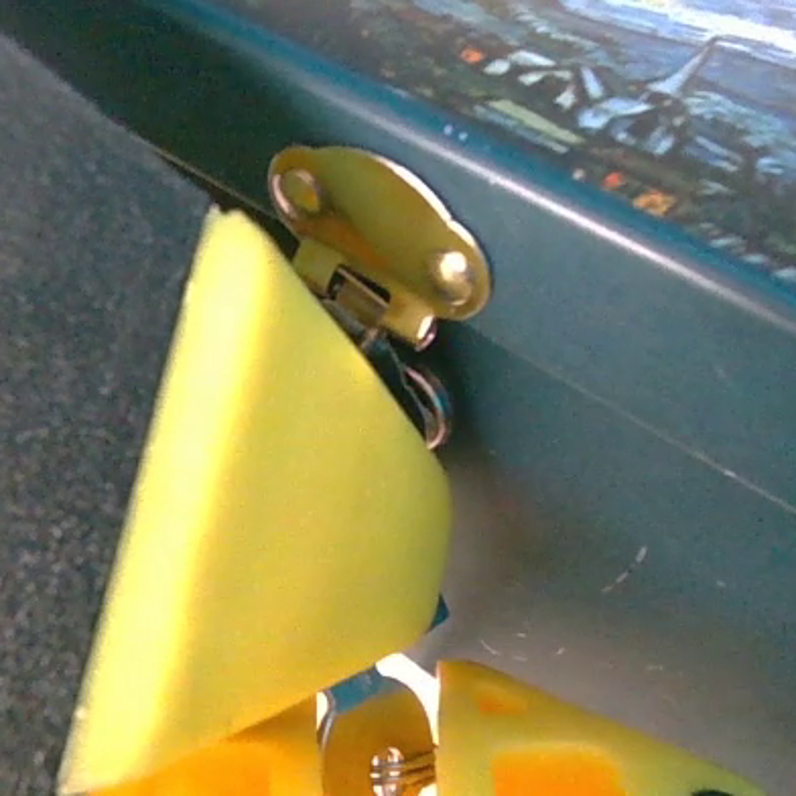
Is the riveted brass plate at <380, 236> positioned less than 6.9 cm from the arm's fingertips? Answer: Yes.
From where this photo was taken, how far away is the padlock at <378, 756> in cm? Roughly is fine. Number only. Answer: 9
